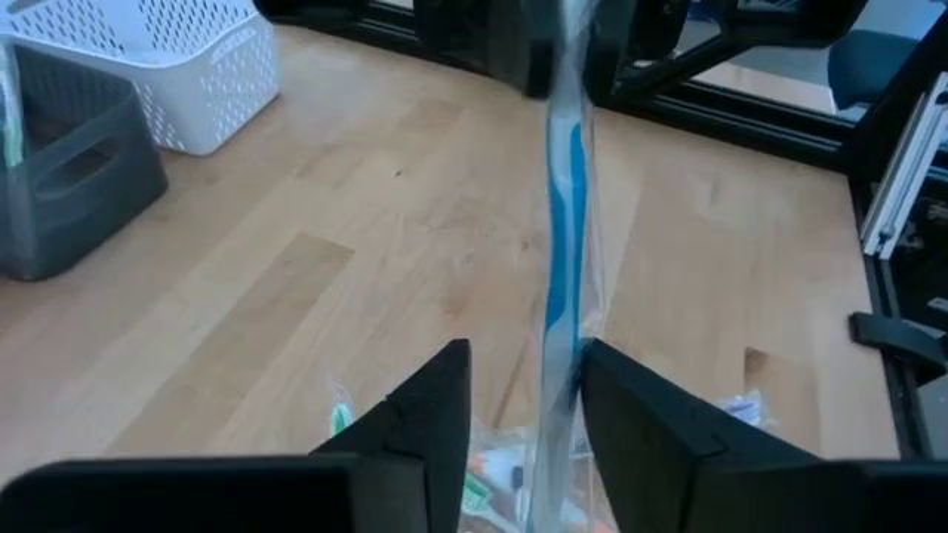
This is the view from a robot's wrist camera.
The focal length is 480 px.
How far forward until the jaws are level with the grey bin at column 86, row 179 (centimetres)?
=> 21.4 centimeters
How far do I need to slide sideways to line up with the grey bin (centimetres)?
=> left by 26.6 centimeters
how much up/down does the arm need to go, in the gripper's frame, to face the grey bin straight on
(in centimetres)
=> up by 0.6 centimeters
